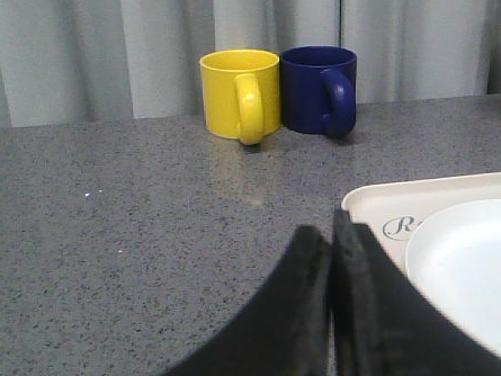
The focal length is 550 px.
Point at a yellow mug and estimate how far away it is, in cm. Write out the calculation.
Position in the image: (240, 78)
Endpoints: (204, 98), (279, 96)
Apparent span = √((279 - 204)² + (98 - 96)²) = 75 px
True span ≈ 8.3 cm
Distance = focal length × true span / apparent span = 550 × 8.3 / 75 = 60.9 cm
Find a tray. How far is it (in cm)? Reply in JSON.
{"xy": [392, 209], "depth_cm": 47.5}
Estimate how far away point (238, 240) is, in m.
0.435
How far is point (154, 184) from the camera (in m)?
0.523
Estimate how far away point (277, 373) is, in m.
0.064
